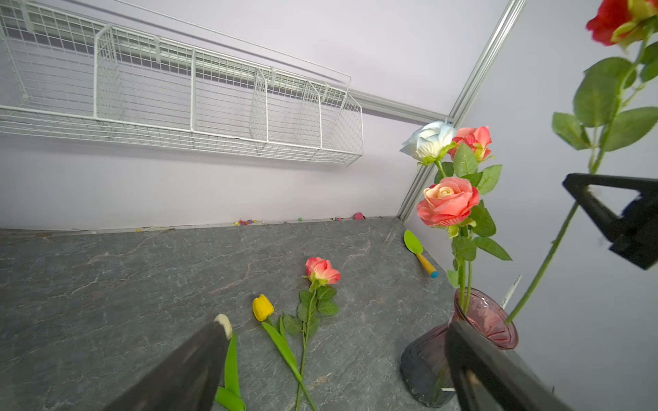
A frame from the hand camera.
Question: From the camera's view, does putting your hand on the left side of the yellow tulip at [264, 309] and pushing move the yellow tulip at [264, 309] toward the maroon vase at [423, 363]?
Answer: yes

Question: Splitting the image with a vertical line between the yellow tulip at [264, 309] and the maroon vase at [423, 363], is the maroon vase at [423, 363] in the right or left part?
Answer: right

